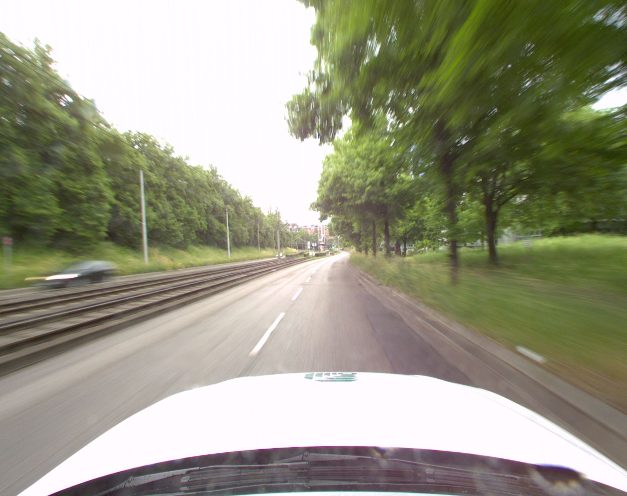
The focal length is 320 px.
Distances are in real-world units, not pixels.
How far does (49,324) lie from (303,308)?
20.1ft

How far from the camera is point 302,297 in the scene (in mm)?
11018

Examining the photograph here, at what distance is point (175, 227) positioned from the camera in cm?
4595

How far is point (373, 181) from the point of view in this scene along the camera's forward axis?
53.6 feet

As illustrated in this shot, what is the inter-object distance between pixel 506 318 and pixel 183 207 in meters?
50.8

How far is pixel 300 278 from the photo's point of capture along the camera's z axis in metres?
18.8

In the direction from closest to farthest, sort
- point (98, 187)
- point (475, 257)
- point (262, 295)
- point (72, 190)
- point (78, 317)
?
point (78, 317), point (262, 295), point (475, 257), point (72, 190), point (98, 187)

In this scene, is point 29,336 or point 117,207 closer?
point 29,336

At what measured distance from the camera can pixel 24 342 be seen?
5745mm

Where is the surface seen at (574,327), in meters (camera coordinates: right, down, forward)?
(3.08, 0.93, 3.66)

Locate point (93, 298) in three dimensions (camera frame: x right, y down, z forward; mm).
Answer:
(-8151, 1870, 12376)

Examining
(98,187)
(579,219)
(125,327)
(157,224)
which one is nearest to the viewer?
(125,327)

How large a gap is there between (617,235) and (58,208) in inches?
2263

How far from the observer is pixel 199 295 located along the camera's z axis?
1297 cm

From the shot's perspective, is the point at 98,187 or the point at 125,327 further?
the point at 98,187

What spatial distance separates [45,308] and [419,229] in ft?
178

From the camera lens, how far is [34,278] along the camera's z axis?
21.6 m

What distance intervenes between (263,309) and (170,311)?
2498mm

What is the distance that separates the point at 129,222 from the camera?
36423 millimetres

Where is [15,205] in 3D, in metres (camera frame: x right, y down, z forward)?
(-20.76, -2.93, 23.44)

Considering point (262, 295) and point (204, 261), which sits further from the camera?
point (204, 261)

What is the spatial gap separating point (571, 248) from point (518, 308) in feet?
65.7

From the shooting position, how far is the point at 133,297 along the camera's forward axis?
508 inches
